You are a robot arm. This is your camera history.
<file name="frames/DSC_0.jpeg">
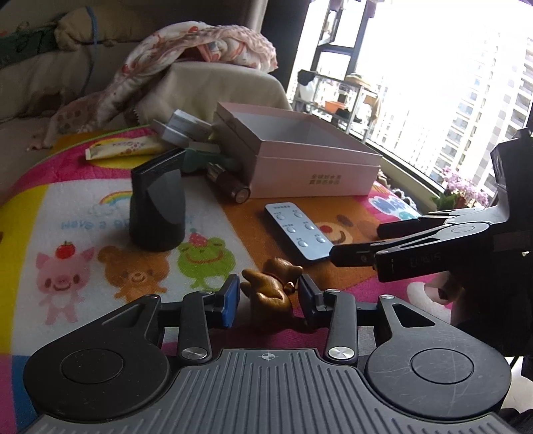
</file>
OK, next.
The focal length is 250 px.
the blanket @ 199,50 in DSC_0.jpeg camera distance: 432 mm
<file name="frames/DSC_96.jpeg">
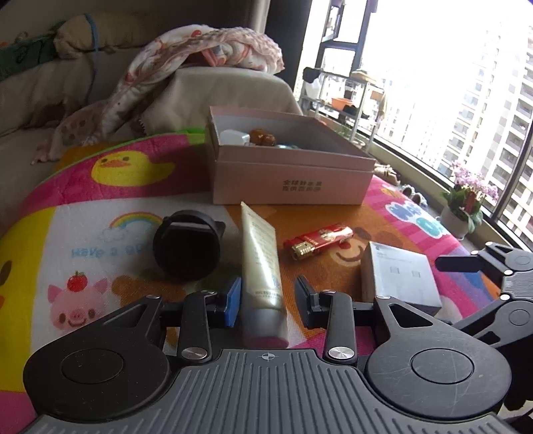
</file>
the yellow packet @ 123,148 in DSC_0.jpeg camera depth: 281 mm
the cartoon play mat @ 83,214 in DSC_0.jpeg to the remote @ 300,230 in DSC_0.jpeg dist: 211 mm
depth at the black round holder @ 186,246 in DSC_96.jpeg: 168 mm
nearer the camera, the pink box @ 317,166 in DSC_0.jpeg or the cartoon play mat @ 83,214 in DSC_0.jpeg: The cartoon play mat
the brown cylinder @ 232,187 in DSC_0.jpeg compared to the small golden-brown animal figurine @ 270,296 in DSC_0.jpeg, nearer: The small golden-brown animal figurine
